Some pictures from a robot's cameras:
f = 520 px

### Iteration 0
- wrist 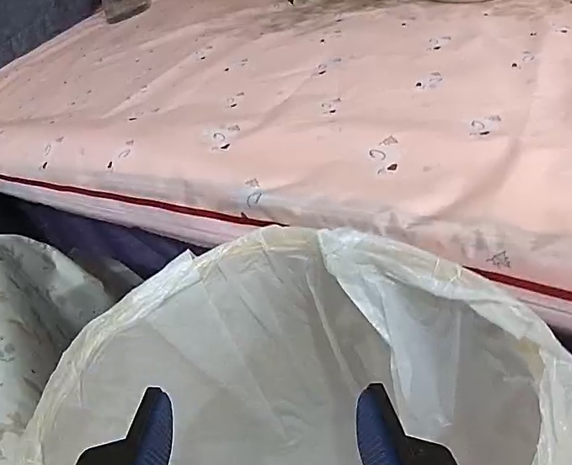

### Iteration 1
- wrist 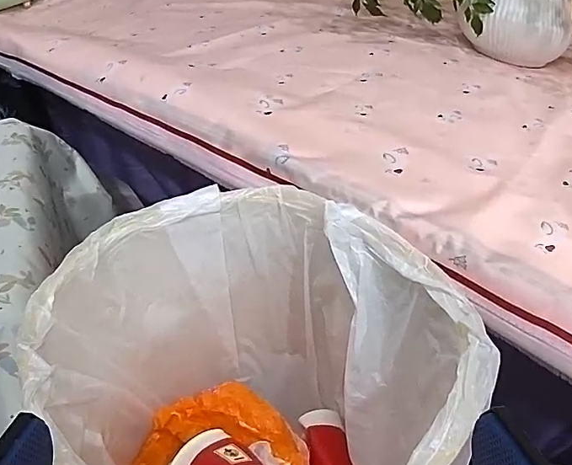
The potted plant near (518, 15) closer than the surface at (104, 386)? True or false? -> false
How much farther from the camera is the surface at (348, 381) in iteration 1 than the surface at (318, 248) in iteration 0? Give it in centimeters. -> 5.0 cm
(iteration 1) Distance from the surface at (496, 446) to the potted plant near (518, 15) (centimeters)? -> about 58.6 cm
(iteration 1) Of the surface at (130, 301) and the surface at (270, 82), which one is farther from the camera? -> the surface at (270, 82)
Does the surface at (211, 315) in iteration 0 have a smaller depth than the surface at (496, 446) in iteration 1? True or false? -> false
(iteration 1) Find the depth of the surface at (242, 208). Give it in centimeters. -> about 36.3 cm
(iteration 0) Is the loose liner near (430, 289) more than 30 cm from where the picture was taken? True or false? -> false
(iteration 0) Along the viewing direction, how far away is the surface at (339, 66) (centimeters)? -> about 44.5 cm
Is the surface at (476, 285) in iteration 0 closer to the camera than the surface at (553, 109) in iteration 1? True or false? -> true
